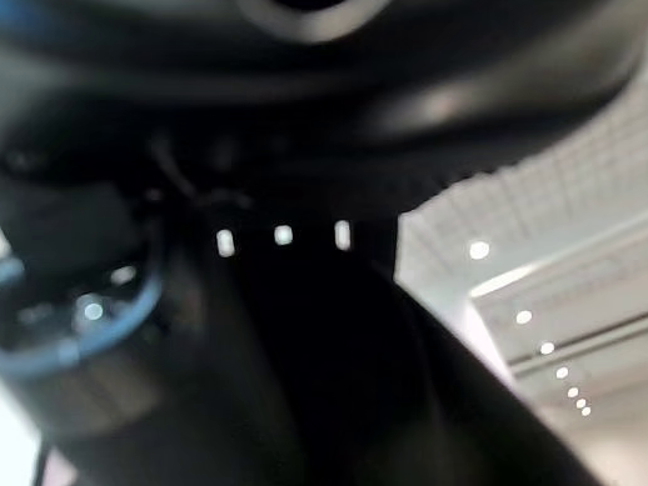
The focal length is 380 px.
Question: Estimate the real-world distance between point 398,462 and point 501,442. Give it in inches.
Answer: 0.7 inches

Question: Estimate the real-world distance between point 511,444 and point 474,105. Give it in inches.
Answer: 2.3 inches

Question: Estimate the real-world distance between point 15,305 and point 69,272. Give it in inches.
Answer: 0.3 inches

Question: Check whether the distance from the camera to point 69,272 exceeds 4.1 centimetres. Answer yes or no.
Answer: yes

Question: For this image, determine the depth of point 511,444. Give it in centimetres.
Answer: 6.7 centimetres

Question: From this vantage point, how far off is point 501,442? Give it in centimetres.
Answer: 6.7 centimetres

